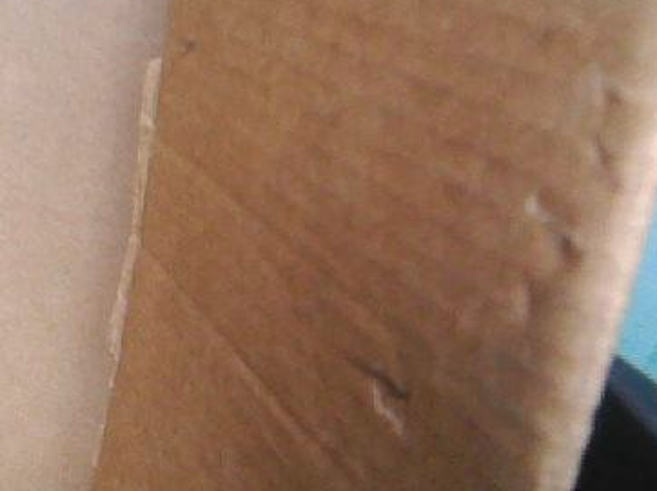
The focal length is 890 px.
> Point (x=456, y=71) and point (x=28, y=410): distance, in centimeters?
15.0 centimeters
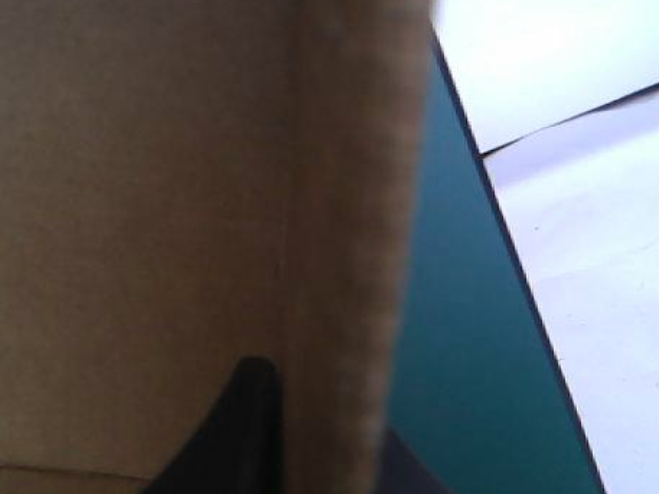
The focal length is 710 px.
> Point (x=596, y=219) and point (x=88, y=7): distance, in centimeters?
27.4 centimeters
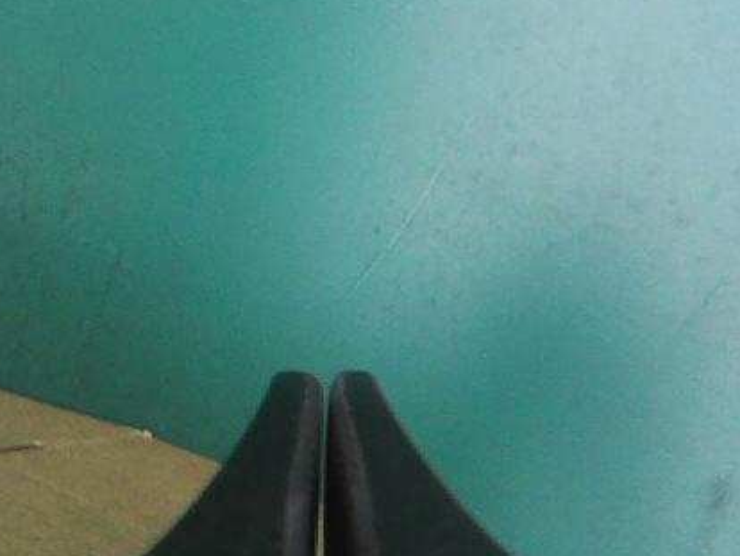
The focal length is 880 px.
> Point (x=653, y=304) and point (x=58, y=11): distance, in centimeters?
21.6 centimeters
